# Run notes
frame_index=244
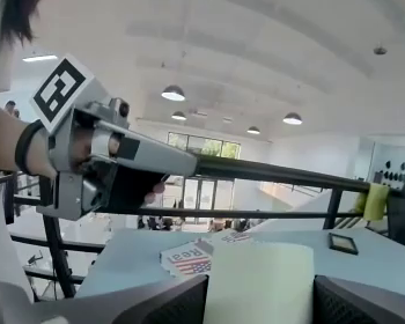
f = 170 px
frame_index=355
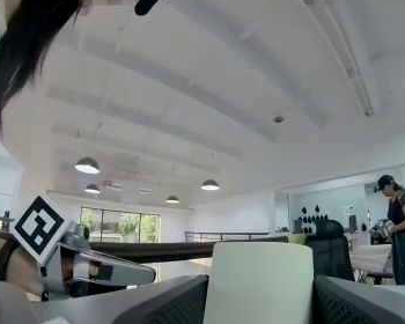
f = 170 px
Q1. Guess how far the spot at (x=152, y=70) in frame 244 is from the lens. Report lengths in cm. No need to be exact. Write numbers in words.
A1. Five hundred eight centimetres.

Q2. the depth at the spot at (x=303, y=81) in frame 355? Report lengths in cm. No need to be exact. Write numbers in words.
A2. Two hundred sixty-six centimetres.

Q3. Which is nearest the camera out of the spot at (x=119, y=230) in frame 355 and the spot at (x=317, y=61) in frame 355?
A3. The spot at (x=317, y=61) in frame 355.

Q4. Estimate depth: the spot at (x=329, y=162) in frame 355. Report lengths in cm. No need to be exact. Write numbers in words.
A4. Three hundred ten centimetres.

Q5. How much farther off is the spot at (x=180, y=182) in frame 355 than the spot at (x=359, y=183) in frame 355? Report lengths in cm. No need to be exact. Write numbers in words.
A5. Three hundred eighty-nine centimetres.

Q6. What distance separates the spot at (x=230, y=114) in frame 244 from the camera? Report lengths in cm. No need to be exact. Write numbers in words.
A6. Six hundred eighty-seven centimetres.

